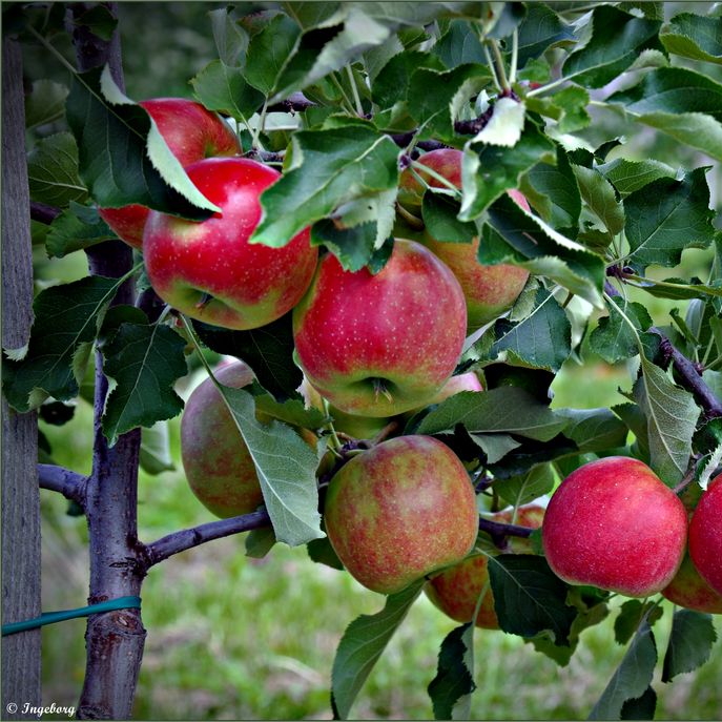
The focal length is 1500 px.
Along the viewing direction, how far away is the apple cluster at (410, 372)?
65.4 centimeters
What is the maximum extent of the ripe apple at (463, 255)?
8.0 centimeters
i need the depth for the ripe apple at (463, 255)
67.2 centimeters
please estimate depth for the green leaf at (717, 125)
59.8 centimeters
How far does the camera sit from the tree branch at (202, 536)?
74.6 centimeters
